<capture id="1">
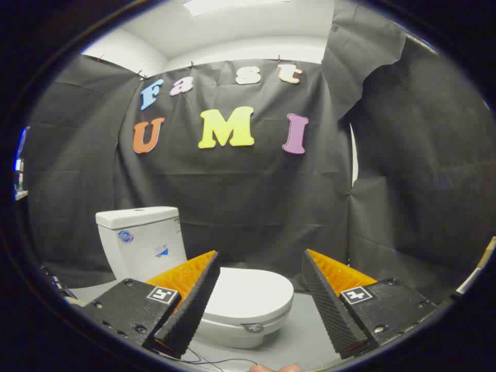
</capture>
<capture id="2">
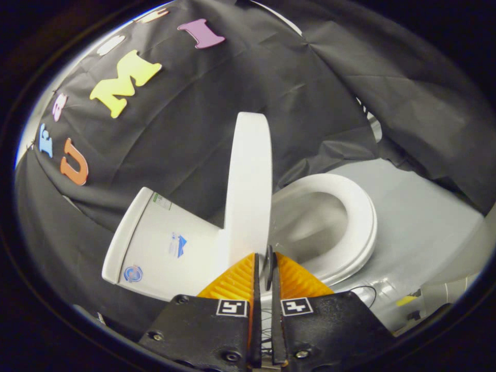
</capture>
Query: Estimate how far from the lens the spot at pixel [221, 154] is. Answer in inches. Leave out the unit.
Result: 38.6
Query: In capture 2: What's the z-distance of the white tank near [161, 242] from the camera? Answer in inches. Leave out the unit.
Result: 15.7
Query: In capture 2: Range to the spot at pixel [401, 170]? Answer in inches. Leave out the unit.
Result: 21.8
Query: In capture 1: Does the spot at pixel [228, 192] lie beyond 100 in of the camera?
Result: No
